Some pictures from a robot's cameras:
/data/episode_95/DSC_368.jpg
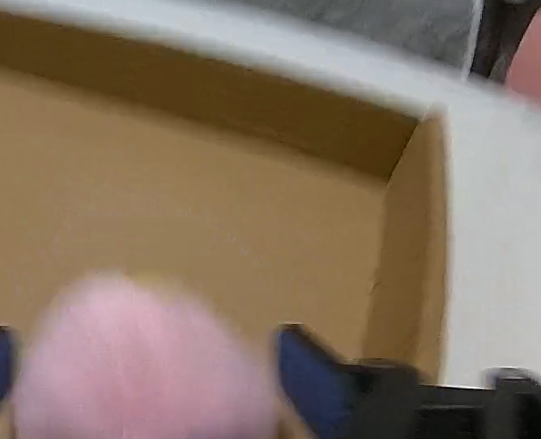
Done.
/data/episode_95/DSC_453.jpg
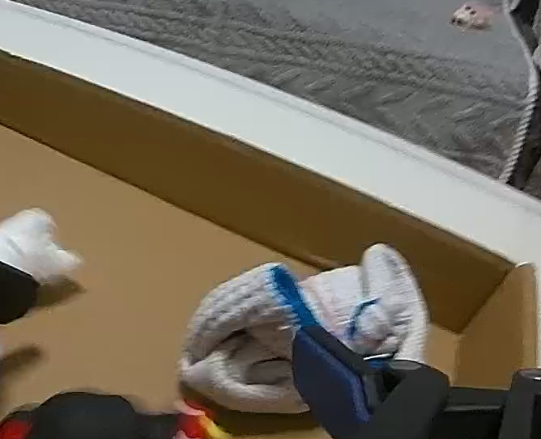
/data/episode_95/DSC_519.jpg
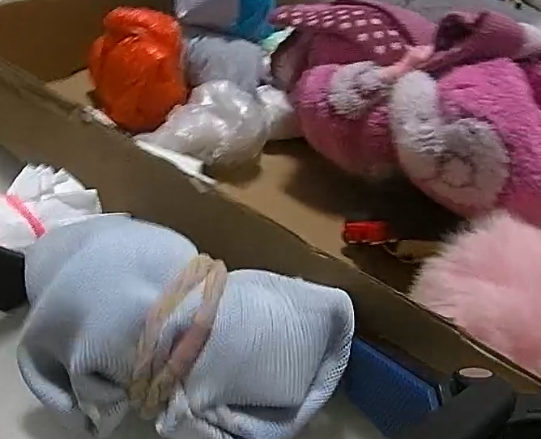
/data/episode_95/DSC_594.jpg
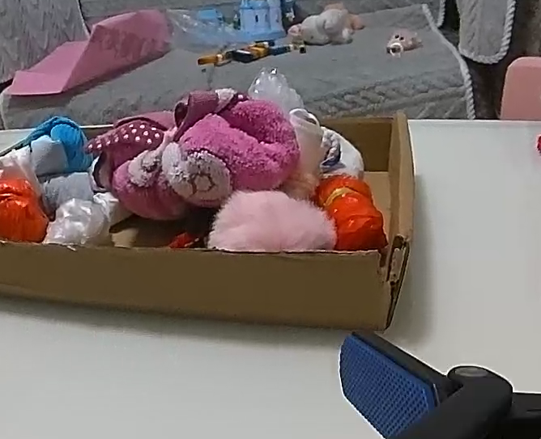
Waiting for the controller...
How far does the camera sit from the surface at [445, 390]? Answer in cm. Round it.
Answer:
10 cm
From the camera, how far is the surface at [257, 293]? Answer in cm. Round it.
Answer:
29 cm
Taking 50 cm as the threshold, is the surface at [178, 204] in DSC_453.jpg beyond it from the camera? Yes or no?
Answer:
No
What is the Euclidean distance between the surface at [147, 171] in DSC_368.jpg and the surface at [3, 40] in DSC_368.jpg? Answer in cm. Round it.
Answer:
13 cm
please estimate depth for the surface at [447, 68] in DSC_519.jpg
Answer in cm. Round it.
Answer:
19 cm
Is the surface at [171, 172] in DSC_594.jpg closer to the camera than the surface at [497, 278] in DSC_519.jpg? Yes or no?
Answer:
No
